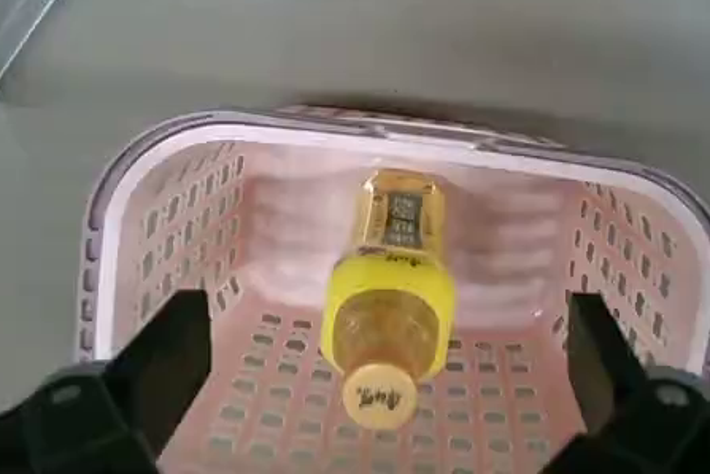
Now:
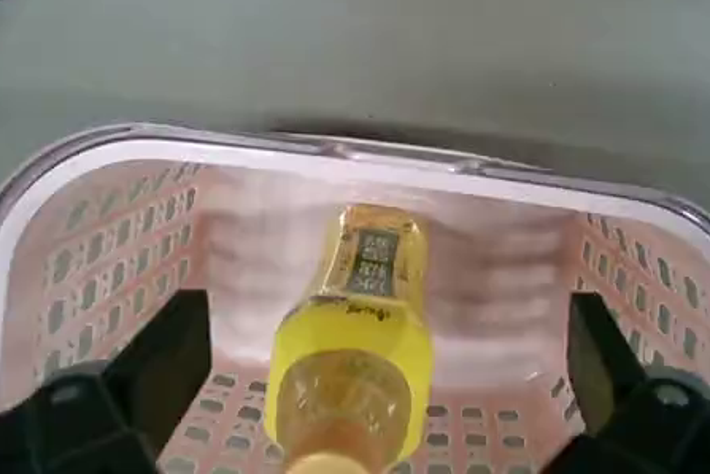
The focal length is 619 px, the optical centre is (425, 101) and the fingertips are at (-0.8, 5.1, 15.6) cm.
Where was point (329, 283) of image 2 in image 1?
[368, 238]
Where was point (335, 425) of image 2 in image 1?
[382, 345]
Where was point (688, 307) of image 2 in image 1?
[664, 257]
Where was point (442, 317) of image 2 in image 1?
[459, 264]
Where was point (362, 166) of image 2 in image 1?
[395, 143]
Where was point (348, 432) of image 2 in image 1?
[392, 350]
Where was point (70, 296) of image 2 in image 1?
[157, 248]
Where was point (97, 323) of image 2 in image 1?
[174, 271]
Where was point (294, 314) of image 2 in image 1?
[342, 261]
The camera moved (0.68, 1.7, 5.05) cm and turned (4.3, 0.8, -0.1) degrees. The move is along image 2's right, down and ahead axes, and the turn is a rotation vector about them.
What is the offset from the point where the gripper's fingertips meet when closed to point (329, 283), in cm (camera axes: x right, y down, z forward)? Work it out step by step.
Match in image 1: (368, 238)
Lens distortion: small
Corrected for the turn = (368, 238) rotated by (-4.3, -0.8, 0.1) degrees = (358, 288)
Parallax in x = 358 − 329 = 29 px
Pixels from centre = 358 − 425 = -67 px
Depth = (focal length × move right − pixels from centre × move ahead) / parallax = (619 × 0.68 − (-67) × 5.05) / 29 = (420.92 − (-338.35)) / 29 = 759.27 / 29 = 26.2 cm
Right of the camera = (x − centre x) × depth / focal length = (329 − 425) × 26.2 / 619 = -4.1 cm
Down from the camera = (y − centre y) × depth / focal length = (283 − 101) × 26.2 / 619 = 7.7 cm
Offset = (right, down, depth) − fingertips = (-4.1, 7.7, 26.2) − (-0.8, 5.1, 15.6) = (-3.3, 2.6, 10.6) cm
Between the fingers? no
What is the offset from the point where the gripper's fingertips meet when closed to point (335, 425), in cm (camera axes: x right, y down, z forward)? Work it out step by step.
Match in image 1: (382, 345)
Lens distortion: small
Corrected for the turn = (382, 345) rotated by (-4.3, -0.8, 0.1) degrees = (371, 401)
Parallax in x = 371 − 335 = 36 px
Pixels from centre = 371 − 425 = -54 px
Depth = (focal length × move right − pixels from centre × move ahead) / parallax = (619 × 0.68 − (-54) × 5.05) / 36 = (420.92 − (-272.7)) / 36 = 693.62 / 36 = 19.3 cm
Right of the camera = (x − centre x) × depth / focal length = (335 − 425) × 19.3 / 619 = -2.8 cm
Down from the camera = (y − centre y) × depth / focal length = (425 − 101) × 19.3 / 619 = 10.1 cm
Offset = (right, down, depth) − fingertips = (-2.8, 10.1, 19.3) − (-0.8, 5.1, 15.6) = (-2.0, 5.0, 3.7) cm
Between the fingers? no
